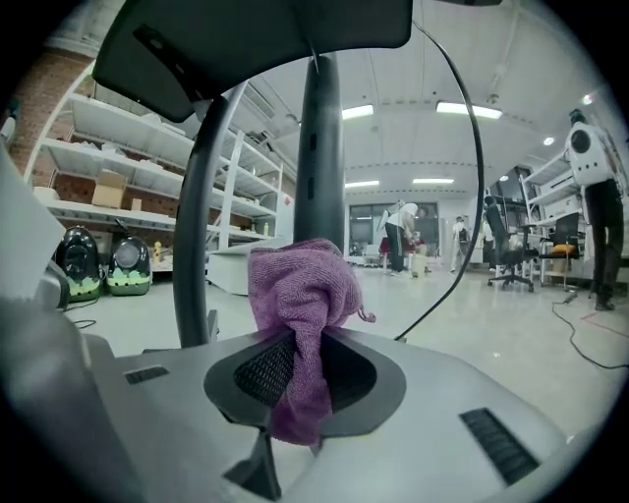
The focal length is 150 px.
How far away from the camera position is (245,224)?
8.401ft

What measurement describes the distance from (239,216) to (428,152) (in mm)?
4452

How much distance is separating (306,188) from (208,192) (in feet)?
0.571

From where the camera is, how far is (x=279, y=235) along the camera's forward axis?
8.570ft

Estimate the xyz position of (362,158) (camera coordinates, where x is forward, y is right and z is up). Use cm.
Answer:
(337.3, 132.7, 245.5)

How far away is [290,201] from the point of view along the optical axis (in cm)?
291.1

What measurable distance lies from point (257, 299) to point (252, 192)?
112.52 inches

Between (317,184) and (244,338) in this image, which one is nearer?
(244,338)

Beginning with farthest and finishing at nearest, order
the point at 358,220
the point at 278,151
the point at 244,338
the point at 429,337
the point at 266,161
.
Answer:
the point at 358,220 → the point at 278,151 → the point at 266,161 → the point at 429,337 → the point at 244,338

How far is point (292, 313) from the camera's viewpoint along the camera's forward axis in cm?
9.8

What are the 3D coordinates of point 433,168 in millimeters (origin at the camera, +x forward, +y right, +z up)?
(3102, 3421, 2355)

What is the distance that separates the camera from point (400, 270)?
2.471 meters

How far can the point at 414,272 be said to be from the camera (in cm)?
245.7

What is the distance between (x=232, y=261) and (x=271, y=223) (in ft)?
5.054

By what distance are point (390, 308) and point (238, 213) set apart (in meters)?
2.560

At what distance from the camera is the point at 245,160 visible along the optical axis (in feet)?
6.890

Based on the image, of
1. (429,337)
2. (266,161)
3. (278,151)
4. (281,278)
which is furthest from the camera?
(278,151)

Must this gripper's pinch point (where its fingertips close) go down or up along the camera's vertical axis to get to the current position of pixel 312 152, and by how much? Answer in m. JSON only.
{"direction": "up", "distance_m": 0.147}

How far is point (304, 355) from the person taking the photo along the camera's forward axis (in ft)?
0.310

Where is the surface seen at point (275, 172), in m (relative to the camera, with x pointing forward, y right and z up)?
(2.544, -0.666, 1.509)

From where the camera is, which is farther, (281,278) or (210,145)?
(210,145)

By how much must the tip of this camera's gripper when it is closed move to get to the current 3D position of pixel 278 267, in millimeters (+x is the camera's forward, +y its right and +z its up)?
(3, -17, 42)

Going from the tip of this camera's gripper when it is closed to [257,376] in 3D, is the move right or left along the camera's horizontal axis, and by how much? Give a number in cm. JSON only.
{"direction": "left", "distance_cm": 2.1}

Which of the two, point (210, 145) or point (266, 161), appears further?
point (266, 161)

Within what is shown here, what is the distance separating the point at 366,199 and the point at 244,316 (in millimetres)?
5612

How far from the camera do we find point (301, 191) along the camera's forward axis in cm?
12.8

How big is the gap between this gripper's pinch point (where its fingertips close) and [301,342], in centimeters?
1.6
